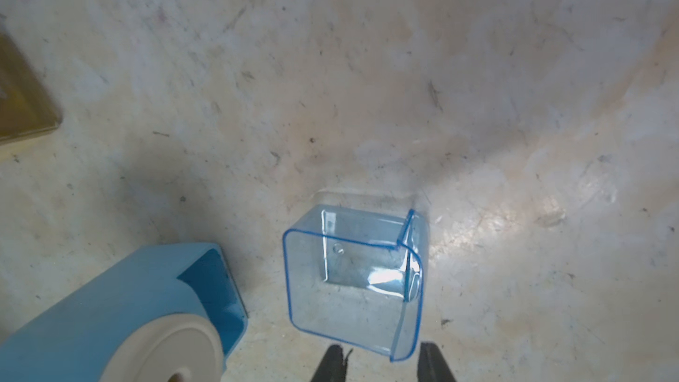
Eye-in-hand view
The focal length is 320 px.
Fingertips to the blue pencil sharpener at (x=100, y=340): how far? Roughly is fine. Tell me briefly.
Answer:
About 10cm.
